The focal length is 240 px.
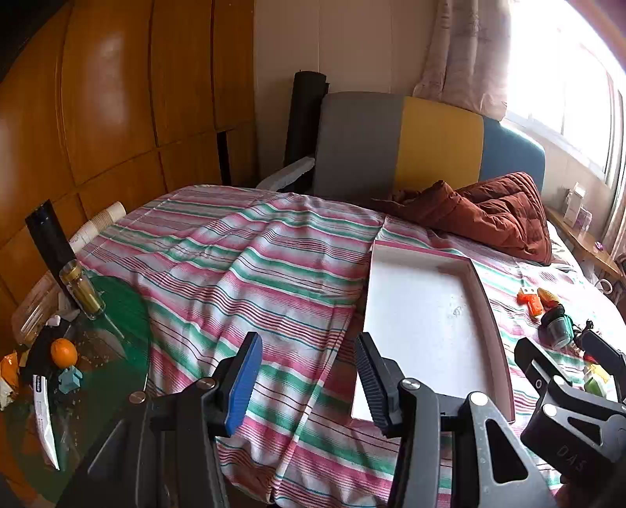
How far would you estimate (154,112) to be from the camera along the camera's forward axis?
0.639m

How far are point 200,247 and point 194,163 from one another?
29.97 inches

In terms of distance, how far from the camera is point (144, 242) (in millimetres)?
475

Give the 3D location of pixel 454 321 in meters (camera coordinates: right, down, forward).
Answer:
(0.209, 0.069, 0.292)

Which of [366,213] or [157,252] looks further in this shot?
[366,213]

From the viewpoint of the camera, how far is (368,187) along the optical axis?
39.87 inches

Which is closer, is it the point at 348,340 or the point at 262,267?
the point at 348,340

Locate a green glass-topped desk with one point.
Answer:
(129,313)

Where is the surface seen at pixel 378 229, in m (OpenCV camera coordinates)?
(0.145, -0.089, 0.477)

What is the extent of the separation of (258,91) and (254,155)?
1.450 feet

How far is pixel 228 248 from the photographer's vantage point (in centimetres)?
44.2

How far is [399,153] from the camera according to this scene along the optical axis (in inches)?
35.01

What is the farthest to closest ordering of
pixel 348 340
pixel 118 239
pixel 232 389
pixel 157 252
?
pixel 118 239, pixel 157 252, pixel 348 340, pixel 232 389

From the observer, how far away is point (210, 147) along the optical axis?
1.017 m

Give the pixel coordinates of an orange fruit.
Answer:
(63, 353)

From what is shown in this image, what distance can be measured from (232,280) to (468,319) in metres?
0.364

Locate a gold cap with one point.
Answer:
(82, 291)

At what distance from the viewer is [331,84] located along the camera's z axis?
3.336 feet

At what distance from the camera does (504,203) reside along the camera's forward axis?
50.4 cm

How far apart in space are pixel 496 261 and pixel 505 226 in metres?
0.093
